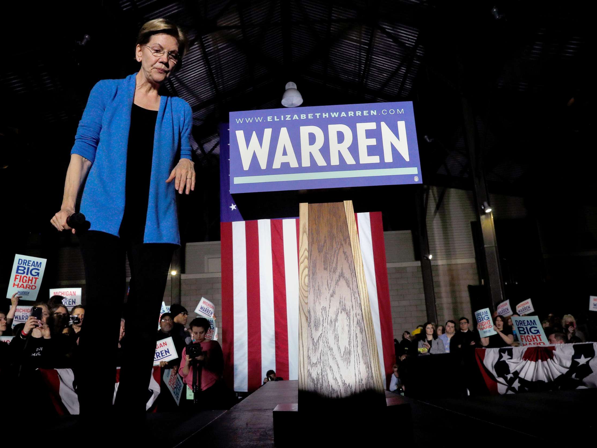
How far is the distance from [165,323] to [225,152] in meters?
3.29

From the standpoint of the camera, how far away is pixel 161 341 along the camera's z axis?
131 inches

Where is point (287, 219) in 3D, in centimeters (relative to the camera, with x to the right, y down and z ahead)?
(-9, -3, 332)

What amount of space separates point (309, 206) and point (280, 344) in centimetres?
224

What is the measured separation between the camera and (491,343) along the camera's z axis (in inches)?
205

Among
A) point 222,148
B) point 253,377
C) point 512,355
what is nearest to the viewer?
point 253,377

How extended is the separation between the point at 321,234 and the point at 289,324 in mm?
2188

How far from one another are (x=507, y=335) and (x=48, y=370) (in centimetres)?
510

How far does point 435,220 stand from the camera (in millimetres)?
12573

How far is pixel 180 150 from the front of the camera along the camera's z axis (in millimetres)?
1049

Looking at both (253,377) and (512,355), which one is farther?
(512,355)

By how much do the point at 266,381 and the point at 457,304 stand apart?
960 cm

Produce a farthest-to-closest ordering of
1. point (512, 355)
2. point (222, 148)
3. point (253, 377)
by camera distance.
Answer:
point (222, 148)
point (512, 355)
point (253, 377)

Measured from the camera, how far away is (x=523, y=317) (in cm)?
464

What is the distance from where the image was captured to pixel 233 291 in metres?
3.16

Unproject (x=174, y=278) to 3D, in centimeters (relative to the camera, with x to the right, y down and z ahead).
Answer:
(-354, 155, 1171)

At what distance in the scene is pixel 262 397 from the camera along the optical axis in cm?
146

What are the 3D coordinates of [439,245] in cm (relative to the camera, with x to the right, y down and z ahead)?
(409, 61, 1228)

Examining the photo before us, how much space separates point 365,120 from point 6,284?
13634mm

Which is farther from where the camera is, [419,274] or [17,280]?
[419,274]

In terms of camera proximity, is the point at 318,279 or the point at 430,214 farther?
the point at 430,214

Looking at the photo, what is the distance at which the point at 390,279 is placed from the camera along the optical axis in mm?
12248

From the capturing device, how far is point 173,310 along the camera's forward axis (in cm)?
433
